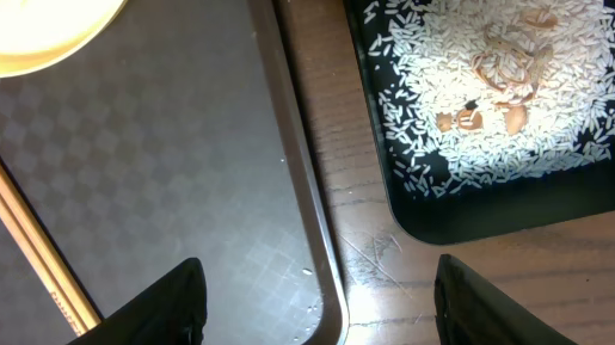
finger-to-chopstick gap: 9.0 in.
